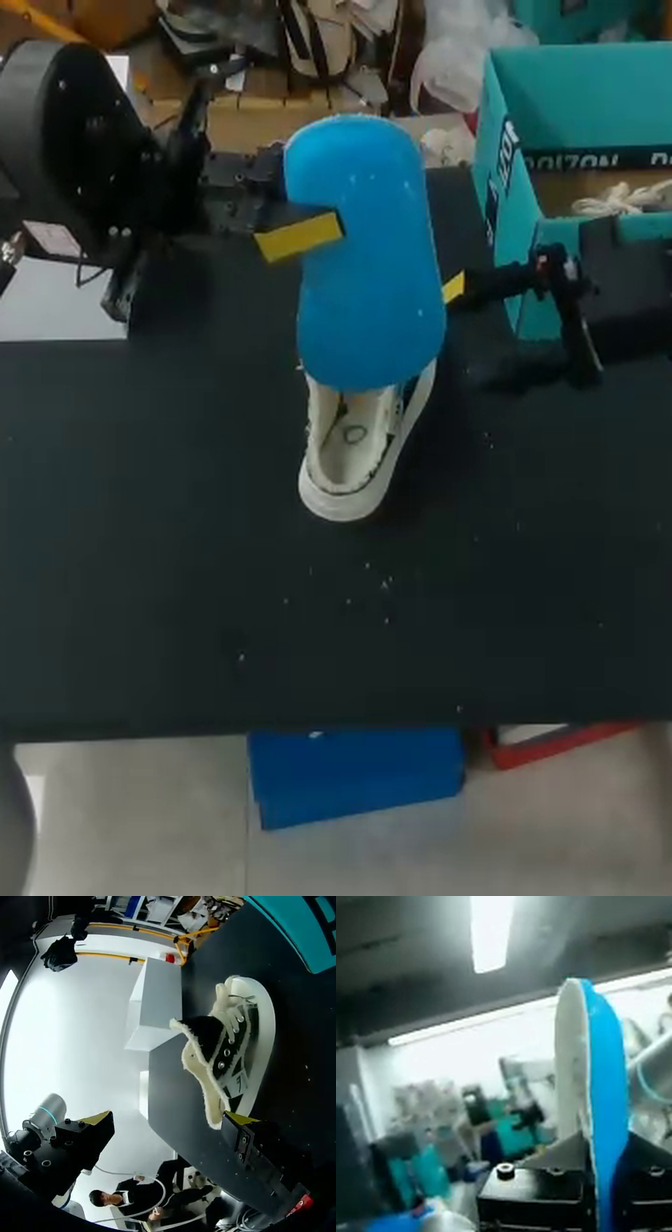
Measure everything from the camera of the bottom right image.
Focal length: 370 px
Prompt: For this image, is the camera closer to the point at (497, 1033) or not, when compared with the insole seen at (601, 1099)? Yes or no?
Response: no

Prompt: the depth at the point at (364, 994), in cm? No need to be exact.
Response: 452

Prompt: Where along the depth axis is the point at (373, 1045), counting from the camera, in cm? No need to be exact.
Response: 515

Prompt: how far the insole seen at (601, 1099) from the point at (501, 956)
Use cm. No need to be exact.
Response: 329

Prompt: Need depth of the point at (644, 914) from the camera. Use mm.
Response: 3742

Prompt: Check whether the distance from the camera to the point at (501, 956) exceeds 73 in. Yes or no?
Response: yes

